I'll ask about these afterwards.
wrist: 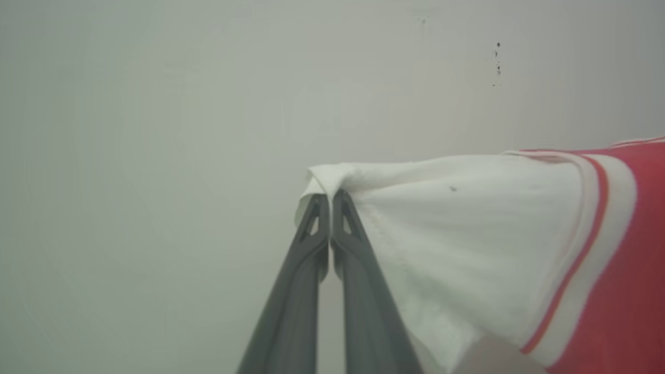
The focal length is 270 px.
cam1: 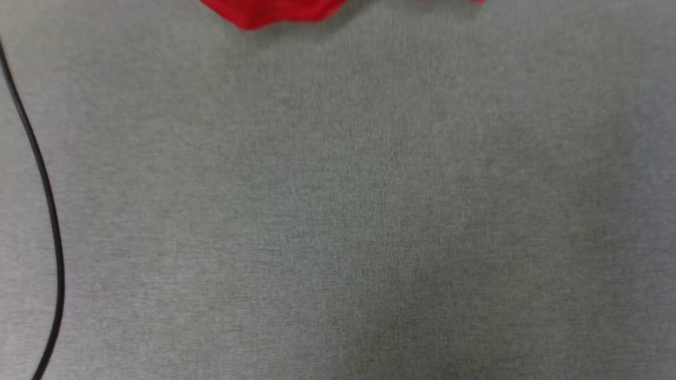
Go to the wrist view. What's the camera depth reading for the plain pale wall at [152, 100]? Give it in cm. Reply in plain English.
Estimated at 42.2 centimeters.
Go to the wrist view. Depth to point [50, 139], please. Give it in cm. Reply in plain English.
It's about 41.4 centimeters away.
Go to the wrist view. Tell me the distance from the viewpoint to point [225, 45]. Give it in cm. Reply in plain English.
About 42.0 centimeters from the camera.
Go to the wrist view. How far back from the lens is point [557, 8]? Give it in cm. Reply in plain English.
It's 43.6 centimeters away.
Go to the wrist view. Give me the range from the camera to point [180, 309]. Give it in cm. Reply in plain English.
It's roughly 48.6 centimeters from the lens.
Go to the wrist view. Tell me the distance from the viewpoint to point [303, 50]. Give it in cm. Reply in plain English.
About 43.4 centimeters.
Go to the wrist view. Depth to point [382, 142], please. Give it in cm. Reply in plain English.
47.4 centimeters, roughly.
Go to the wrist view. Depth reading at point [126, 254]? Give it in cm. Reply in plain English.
Estimated at 45.9 centimeters.
